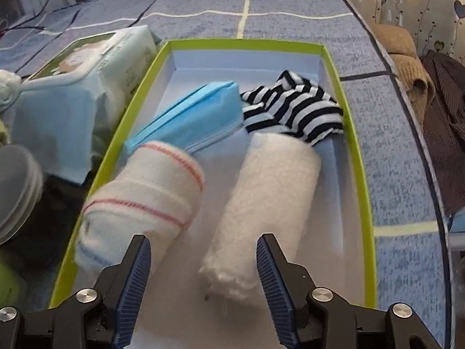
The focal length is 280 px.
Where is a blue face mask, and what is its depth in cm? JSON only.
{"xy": [194, 124], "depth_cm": 17.7}
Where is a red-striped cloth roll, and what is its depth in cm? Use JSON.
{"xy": [144, 206], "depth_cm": 13.1}
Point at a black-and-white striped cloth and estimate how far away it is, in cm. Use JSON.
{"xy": [293, 115], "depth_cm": 17.3}
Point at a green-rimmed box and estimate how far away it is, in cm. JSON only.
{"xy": [334, 224], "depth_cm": 15.5}
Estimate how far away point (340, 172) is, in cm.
16.8
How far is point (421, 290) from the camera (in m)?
0.114
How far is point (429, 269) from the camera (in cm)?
11.8
